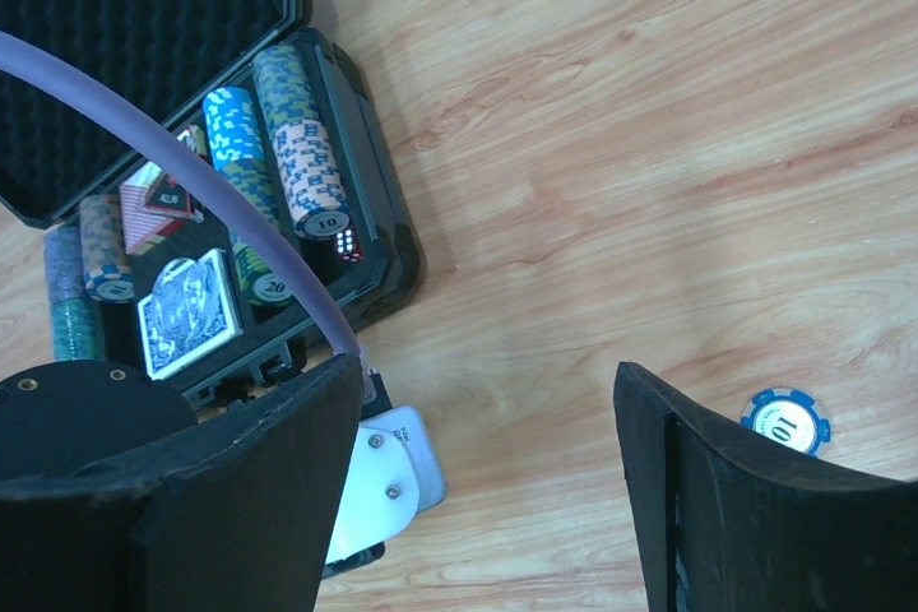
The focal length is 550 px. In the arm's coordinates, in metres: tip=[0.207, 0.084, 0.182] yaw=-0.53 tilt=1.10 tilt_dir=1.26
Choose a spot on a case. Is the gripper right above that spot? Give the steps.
Case: pixel (165, 50)
Where the gripper would land: (625, 384)
Offset right in the picture ≈ -0.322 m
Offset up in the picture ≈ 0.255 m
Picture right, in the arm's axes = (cos(yaw), sin(yaw)) = (cos(-0.53), sin(-0.53)) = (0.863, -0.506)
Picture up, in the arm's axes = (-sin(yaw), cos(yaw)) = (0.506, 0.863)
Move = offset right * picture right + offset up * picture up = -0.322 * (0.863, -0.506) + 0.255 * (0.506, 0.863) = (-0.149, 0.383) m
New position = tip + move = (0.207, 0.084) + (-0.149, 0.383) = (0.058, 0.467) m
Distance to move = sqrt((-0.149)^2 + 0.383^2) = 0.411 m
Lined up (within 0.02 m)? 0.411 >= 0.02, so no
